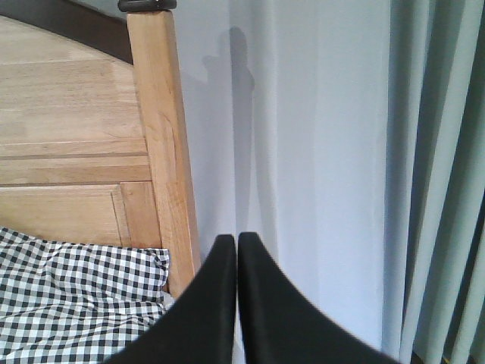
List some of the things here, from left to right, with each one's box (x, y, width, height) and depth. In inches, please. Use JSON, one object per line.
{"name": "black and white checkered pillow", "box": [0, 227, 171, 136], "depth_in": 25.8}
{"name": "wooden bed headboard", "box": [0, 0, 200, 297], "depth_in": 26.5}
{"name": "light gray curtain", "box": [174, 0, 216, 350], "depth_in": 27.5}
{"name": "light gray curtain", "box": [383, 0, 102, 364], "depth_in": 38.1}

